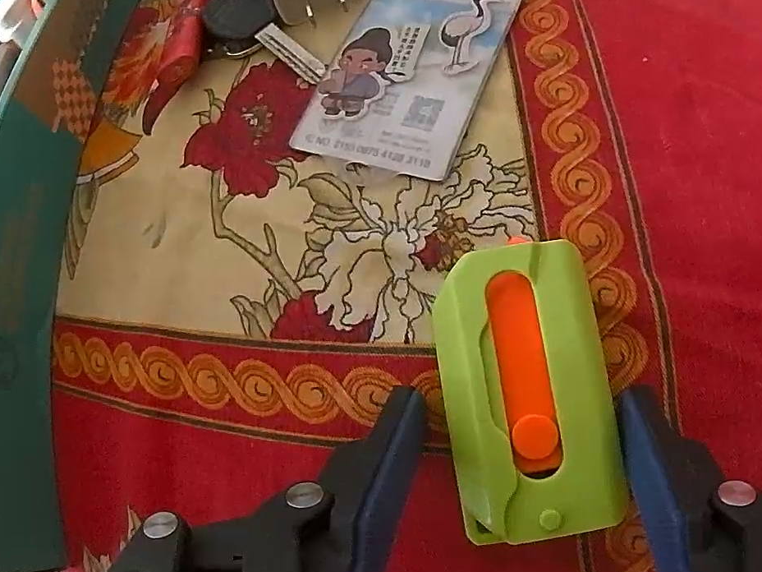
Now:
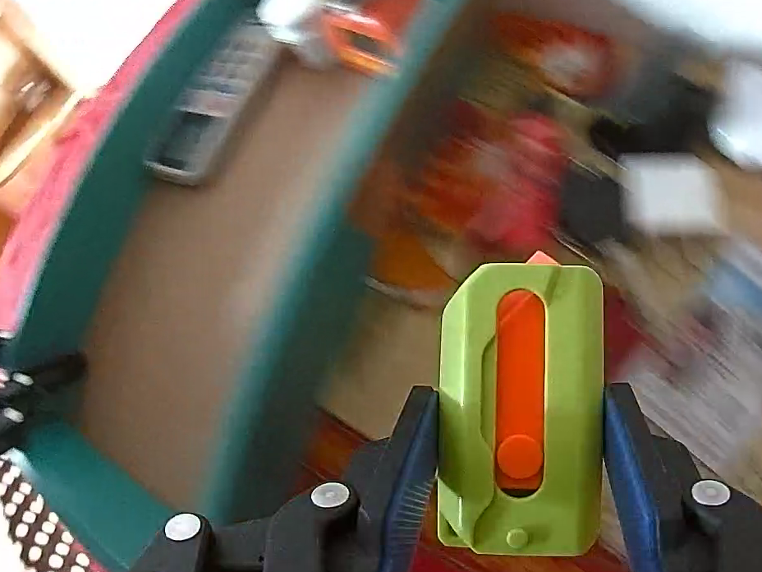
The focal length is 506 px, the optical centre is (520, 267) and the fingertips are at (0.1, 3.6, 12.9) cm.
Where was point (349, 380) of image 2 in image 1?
[68, 274]
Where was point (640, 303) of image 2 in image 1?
[301, 62]
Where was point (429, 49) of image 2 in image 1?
out of view
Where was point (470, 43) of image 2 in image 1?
out of view
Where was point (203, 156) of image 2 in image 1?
out of view
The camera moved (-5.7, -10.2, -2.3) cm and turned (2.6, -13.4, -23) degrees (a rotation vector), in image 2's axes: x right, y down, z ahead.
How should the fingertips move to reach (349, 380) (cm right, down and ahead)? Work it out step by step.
Same point in image 1: (68, 274)
Lens distortion: too large to triangulate
Depth ≈ 19.7 cm
Right of the camera ≈ -7.1 cm
Down from the camera ≈ 4.7 cm
Offset = (right, down, depth) − fingertips = (-7.1, 4.7, 19.7) − (0.1, 3.6, 12.9) = (-7.2, 1.1, 6.8) cm
Is that point where the fingertips would close? no
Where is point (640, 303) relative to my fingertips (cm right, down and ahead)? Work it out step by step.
Same point in image 1: (301, 62)
Lens distortion: too large to triangulate
Depth ≈ 20.3 cm
Right of the camera = (x − centre x) × depth / focal length = (640 − 520) × 20.3 / 506 = 4.8 cm
Down from the camera = (y − centre y) × depth / focal length = (303 − 267) × 20.3 / 506 = 1.4 cm
Offset = (right, down, depth) − fingertips = (4.8, 1.4, 20.3) − (0.1, 3.6, 12.9) = (4.7, -2.2, 7.4) cm
Is that point where the fingertips would close? no
